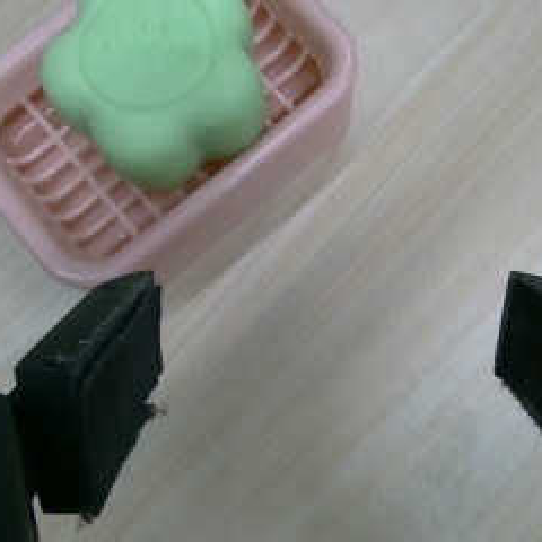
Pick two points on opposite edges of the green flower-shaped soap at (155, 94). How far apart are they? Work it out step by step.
True span ~ 6.1 cm
Opposite edges: (48, 94), (263, 94)
Apparent span = 263 - 48 = 215 px
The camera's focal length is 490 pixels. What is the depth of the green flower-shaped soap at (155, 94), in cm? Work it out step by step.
Distance from the camera = focal length * true span / apparent span = 490 * 6.1 / 215 = 13.9 cm
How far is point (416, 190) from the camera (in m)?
0.18
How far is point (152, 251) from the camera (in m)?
0.15
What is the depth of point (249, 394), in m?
0.17
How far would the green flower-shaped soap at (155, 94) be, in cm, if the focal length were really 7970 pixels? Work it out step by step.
Distance from the camera = focal length * true span / apparent span = 7970 * 6.1 / 215 = 226.1 cm
